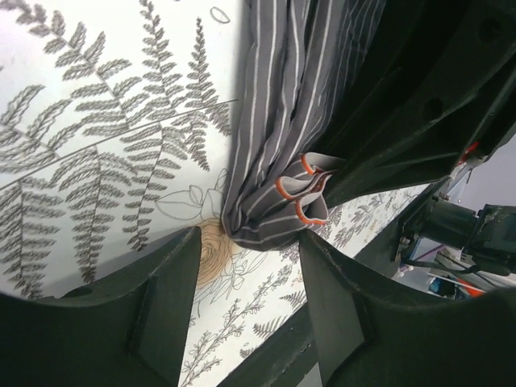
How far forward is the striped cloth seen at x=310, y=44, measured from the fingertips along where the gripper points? 2.7 inches
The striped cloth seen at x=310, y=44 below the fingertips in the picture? no
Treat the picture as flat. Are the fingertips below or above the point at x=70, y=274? above
